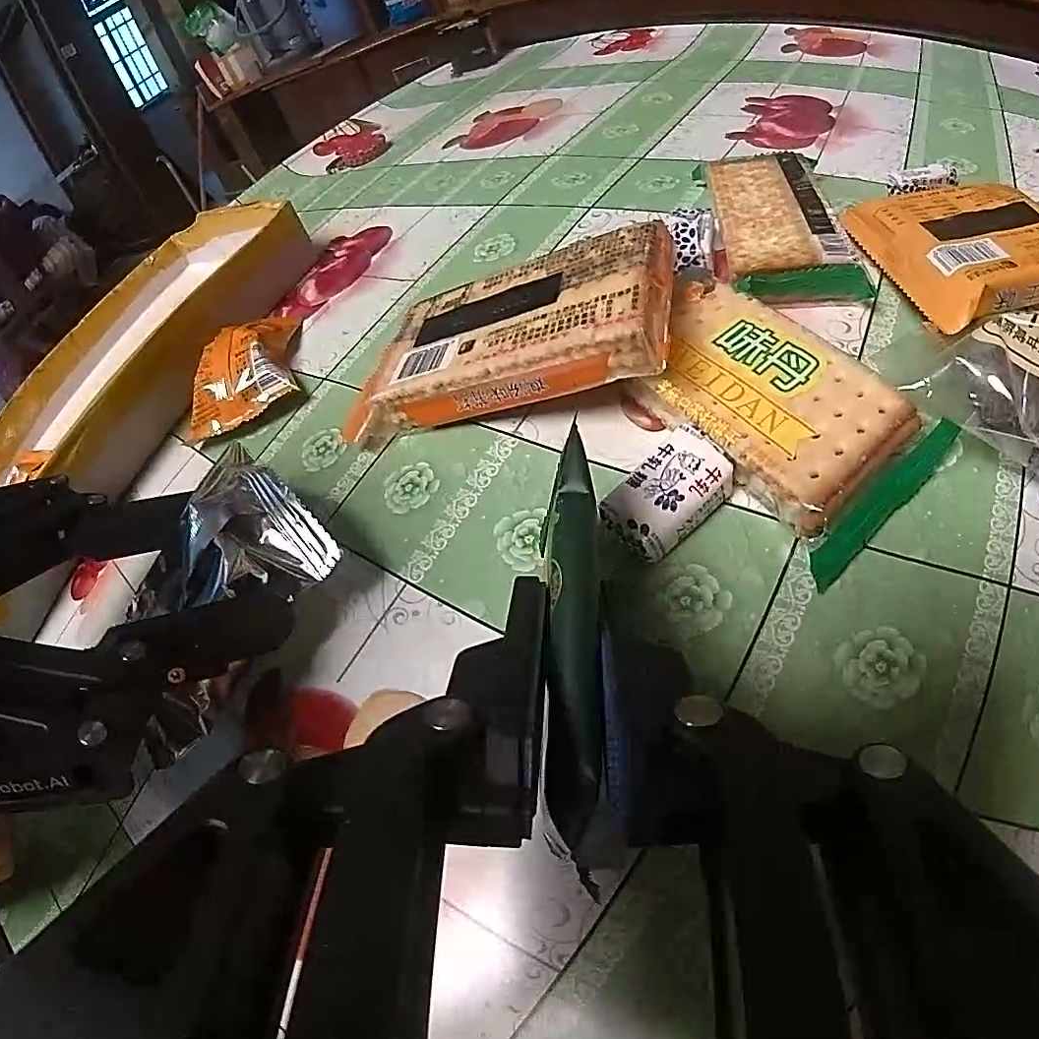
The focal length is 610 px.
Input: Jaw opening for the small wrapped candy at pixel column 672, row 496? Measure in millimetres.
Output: 22 millimetres
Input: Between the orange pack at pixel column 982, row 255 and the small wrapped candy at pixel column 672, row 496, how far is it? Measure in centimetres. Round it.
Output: 14 centimetres
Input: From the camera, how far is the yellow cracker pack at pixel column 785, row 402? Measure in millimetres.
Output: 153 millimetres
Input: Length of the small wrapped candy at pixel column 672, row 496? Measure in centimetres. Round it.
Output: 3 centimetres
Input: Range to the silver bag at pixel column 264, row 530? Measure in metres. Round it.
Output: 0.15 metres
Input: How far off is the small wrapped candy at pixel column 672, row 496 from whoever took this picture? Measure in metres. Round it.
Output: 0.15 metres
